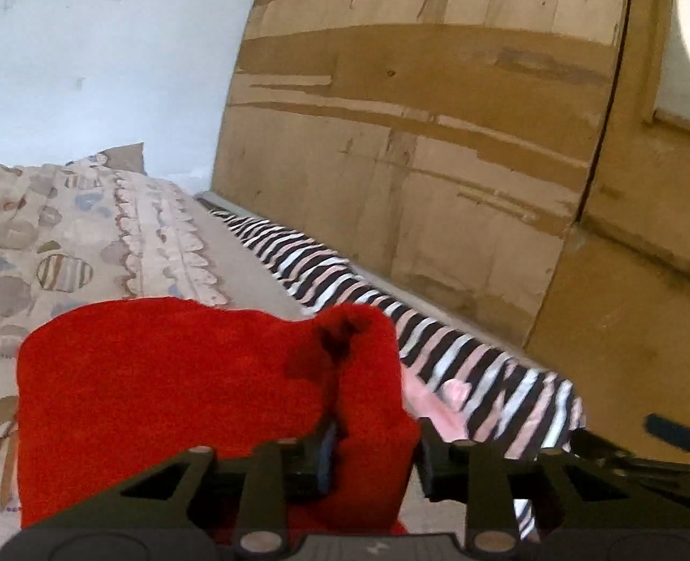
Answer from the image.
### What's the spatial distance between the spot at (546,312) and the spot at (479,75), in centimetres?
48.6

### From the camera's point of view, which is nearer: the spot at (403,238) or the spot at (120,137)?
spot at (403,238)

### The spot at (621,359) vs the spot at (479,75), which is nearer the lens?
spot at (621,359)

### Which lies at a shorter distance from the camera: the spot at (455,349) or the spot at (424,92)?
spot at (455,349)

